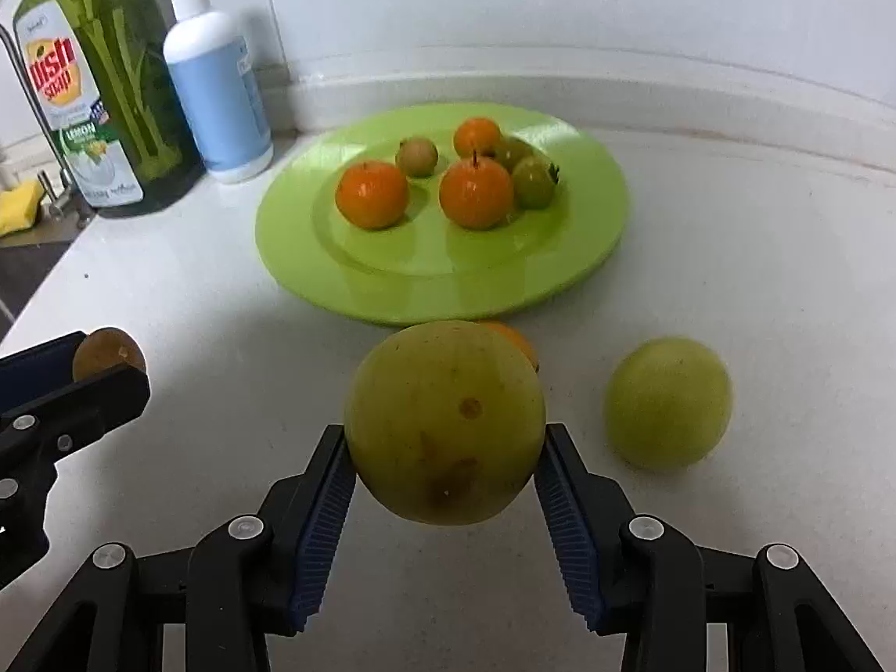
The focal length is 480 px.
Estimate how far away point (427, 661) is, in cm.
12.9
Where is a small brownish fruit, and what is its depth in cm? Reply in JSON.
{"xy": [416, 156], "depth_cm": 29.7}
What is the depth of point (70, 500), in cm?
17.2
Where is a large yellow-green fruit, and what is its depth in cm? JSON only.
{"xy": [445, 422], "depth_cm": 9.4}
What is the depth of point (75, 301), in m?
0.275
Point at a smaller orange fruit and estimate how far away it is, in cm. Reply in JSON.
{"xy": [476, 137], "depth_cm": 29.7}
